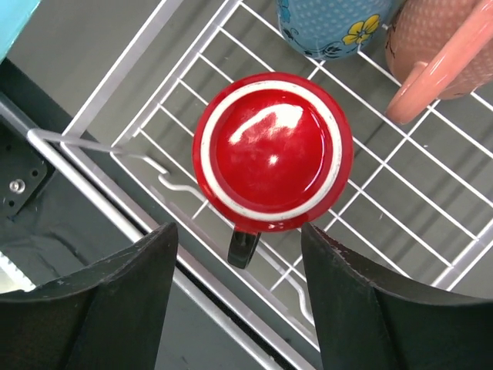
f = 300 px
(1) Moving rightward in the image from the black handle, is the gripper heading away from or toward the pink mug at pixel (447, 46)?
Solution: toward
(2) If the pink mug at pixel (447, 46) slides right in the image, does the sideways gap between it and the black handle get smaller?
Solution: no
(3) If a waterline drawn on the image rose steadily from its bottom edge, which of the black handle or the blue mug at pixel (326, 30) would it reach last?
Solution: the blue mug
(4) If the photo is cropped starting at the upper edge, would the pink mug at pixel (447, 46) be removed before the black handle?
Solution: yes
